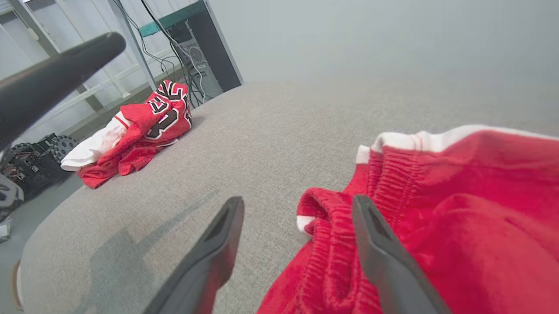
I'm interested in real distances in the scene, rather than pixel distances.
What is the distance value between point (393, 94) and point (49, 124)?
2463 mm

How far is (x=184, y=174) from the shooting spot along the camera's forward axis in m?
0.31

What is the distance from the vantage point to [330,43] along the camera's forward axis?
69.4 cm

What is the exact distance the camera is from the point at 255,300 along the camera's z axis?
6.02 inches

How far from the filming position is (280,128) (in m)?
0.32

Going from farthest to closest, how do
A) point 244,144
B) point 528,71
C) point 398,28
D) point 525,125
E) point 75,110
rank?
point 75,110, point 398,28, point 528,71, point 244,144, point 525,125

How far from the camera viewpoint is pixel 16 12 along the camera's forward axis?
1937mm

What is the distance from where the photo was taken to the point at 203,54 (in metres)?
1.63

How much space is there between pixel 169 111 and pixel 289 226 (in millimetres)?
295

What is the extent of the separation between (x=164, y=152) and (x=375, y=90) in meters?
0.30

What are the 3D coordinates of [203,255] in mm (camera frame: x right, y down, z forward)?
(-21, 28, 74)

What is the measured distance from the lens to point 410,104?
0.27m

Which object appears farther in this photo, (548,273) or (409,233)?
(409,233)

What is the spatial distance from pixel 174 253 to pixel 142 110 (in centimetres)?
25.3

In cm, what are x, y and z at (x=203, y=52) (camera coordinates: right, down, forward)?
(-43.6, -60.2, 162.9)

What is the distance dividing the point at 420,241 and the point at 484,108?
18.3cm

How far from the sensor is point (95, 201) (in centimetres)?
35.5

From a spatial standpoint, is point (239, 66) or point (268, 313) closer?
point (268, 313)

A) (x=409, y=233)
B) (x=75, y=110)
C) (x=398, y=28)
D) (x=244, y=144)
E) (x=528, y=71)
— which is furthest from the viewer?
(x=75, y=110)

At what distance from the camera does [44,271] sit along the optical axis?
28.0cm

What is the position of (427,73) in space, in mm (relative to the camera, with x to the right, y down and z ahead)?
(314, -178, 571)

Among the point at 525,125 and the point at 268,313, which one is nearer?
the point at 268,313
